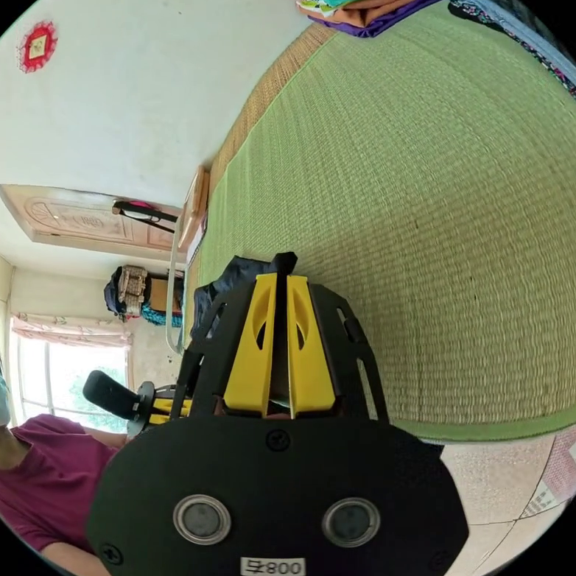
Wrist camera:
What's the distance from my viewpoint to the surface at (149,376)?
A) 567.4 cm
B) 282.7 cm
B
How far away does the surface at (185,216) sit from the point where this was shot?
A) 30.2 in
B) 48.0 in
B
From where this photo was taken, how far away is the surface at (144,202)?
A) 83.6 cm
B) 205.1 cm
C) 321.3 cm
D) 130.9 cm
D
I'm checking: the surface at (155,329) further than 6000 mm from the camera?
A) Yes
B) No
B
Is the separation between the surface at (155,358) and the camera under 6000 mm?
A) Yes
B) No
A
